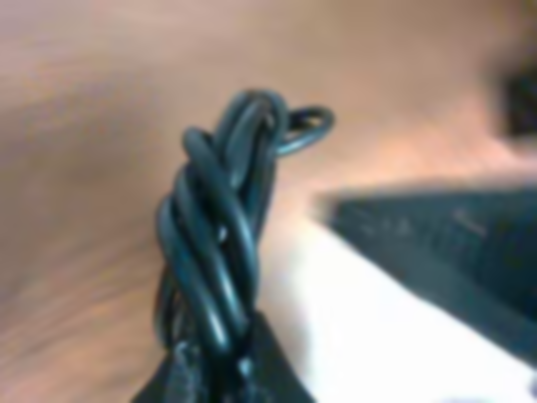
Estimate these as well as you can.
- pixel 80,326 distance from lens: 23.3 cm
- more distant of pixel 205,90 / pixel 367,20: Pixel 367,20
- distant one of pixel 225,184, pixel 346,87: Pixel 346,87
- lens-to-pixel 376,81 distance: 43.7 cm
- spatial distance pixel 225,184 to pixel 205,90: 26.6 cm
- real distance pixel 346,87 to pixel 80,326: 34.9 cm
